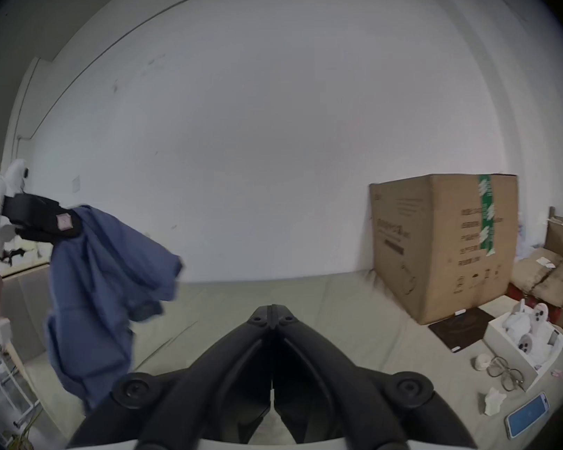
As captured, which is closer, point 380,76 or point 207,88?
point 380,76

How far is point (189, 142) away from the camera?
1.140m

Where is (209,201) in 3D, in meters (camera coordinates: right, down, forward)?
(-0.451, -0.149, 1.178)

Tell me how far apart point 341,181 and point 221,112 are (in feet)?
2.823

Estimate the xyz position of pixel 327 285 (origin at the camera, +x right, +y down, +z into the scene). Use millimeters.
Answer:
(243, 316, 998)

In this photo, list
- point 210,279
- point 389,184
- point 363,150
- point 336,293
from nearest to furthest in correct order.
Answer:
point 389,184 → point 336,293 → point 363,150 → point 210,279

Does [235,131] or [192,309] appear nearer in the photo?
[192,309]

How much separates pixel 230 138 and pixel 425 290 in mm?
1235

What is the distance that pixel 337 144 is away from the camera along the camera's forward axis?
1.057 meters

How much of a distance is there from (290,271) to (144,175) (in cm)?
124.9

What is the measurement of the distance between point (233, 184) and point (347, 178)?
2.188 feet

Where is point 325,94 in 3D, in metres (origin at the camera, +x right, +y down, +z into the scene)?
(0.273, -0.787, 1.015)

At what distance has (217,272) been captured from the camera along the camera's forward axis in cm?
123.1

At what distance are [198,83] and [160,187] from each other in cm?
79.6

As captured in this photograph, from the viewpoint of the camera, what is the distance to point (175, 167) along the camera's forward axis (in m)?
1.172

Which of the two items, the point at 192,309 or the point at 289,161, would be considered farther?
the point at 289,161

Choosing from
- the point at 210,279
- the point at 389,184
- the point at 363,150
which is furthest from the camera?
the point at 210,279

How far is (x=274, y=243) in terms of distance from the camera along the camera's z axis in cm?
117.0

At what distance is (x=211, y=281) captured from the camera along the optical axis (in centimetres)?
123.1

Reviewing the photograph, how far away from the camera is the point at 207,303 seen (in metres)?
0.913

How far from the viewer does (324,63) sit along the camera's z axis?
976mm

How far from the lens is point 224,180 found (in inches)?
45.35

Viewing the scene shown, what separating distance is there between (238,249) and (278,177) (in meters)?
0.498
